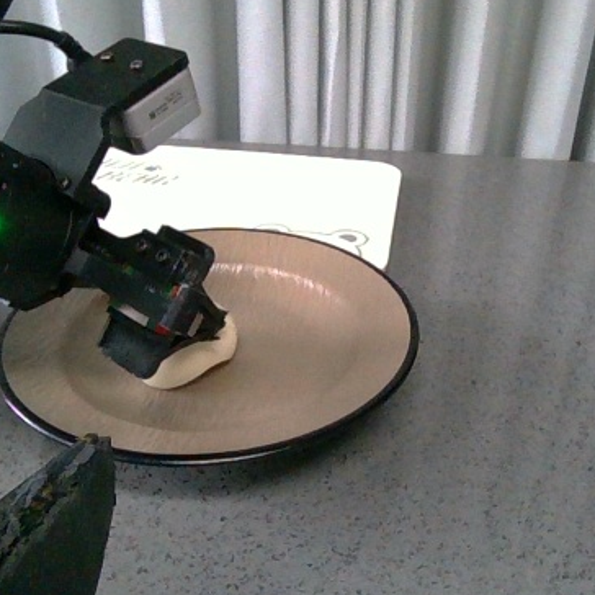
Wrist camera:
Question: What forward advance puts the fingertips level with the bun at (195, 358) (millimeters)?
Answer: 203 mm.

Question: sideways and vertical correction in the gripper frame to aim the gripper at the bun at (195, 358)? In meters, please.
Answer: 0.070 m to the left; 0.122 m down.

